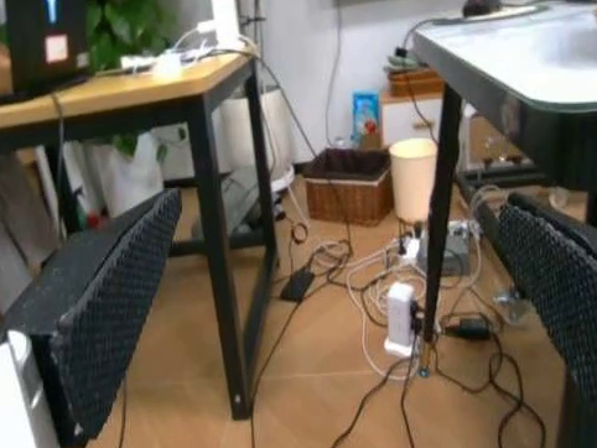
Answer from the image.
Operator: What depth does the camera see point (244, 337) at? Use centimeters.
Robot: Around 133.6 centimeters.
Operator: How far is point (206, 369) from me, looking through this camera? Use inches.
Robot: 53.6 inches or so.
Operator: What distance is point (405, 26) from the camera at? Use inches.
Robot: 94.0 inches, roughly.
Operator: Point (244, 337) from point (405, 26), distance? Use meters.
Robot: Roughly 1.790 meters.
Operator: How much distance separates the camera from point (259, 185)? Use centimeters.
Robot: I'd say 171.0 centimeters.
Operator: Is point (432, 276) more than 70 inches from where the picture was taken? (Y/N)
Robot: N
